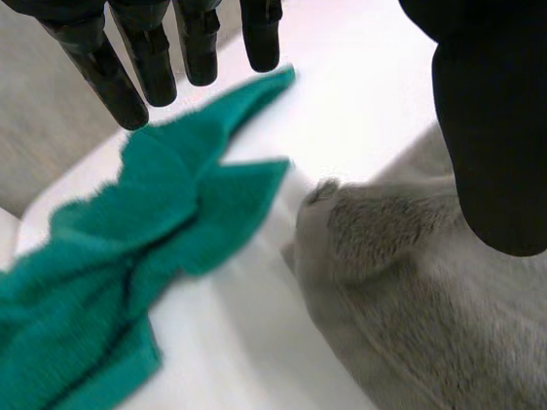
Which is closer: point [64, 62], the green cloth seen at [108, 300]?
the green cloth seen at [108, 300]
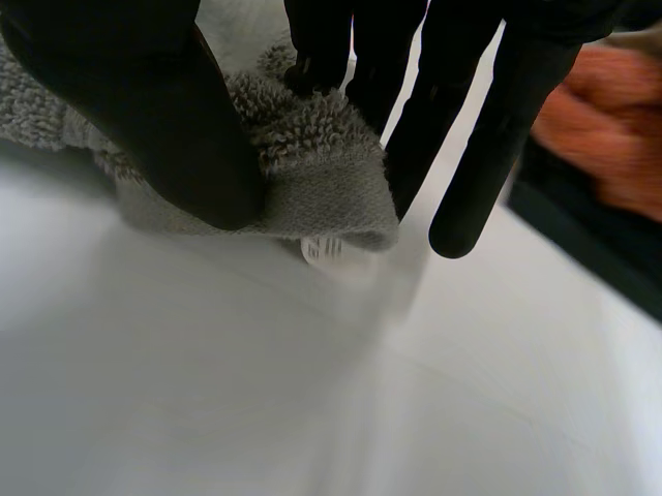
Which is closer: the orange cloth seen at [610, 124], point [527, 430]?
point [527, 430]
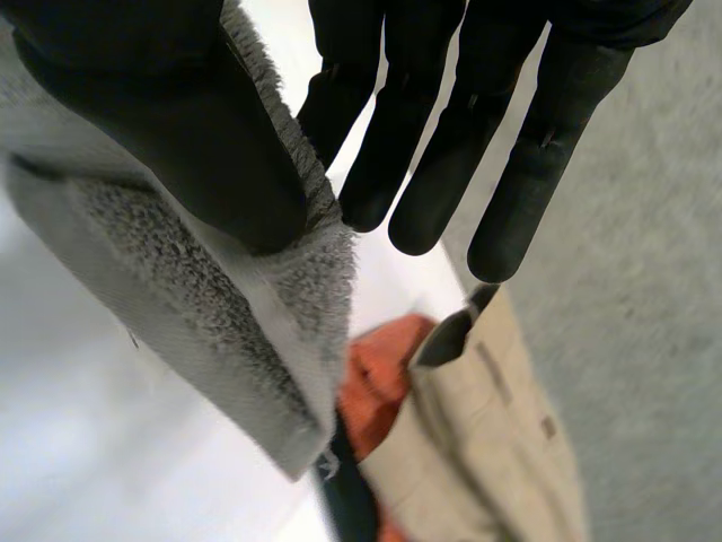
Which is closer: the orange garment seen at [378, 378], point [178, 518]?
point [178, 518]
